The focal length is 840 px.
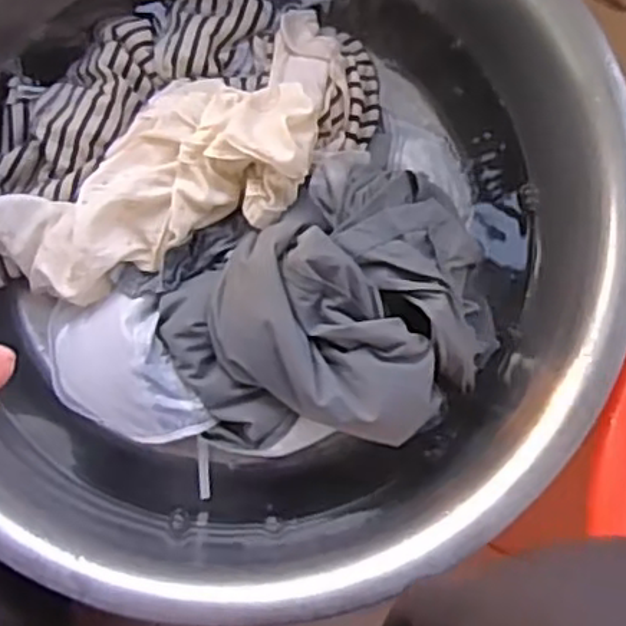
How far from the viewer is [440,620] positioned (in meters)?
0.32

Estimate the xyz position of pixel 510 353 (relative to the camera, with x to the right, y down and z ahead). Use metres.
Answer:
(0.156, 0.031, 0.684)

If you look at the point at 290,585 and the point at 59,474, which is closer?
the point at 290,585

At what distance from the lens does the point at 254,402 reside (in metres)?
0.63

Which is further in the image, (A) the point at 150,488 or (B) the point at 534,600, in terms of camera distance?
(A) the point at 150,488

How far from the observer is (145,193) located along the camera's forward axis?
635 millimetres

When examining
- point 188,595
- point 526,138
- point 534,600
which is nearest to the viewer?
point 534,600

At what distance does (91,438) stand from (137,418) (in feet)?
0.31

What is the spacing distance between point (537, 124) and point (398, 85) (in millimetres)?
127

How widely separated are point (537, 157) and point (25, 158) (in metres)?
0.42

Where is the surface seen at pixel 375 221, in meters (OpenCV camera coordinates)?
(0.046, -0.068, 0.622)

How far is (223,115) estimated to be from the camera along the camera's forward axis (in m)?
0.63

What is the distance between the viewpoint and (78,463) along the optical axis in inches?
27.59

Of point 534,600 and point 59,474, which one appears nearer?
point 534,600

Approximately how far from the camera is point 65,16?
711 millimetres

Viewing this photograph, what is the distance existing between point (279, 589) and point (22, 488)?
0.654 feet

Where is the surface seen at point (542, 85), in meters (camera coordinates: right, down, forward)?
(0.176, -0.176, 0.647)

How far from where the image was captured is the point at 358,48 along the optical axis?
27.91 inches

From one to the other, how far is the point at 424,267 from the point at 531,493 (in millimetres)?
169

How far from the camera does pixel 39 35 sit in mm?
701

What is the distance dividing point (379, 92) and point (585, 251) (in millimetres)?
215

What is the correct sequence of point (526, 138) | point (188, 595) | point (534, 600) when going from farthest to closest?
point (526, 138) > point (188, 595) > point (534, 600)

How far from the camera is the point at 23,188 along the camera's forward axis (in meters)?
0.69
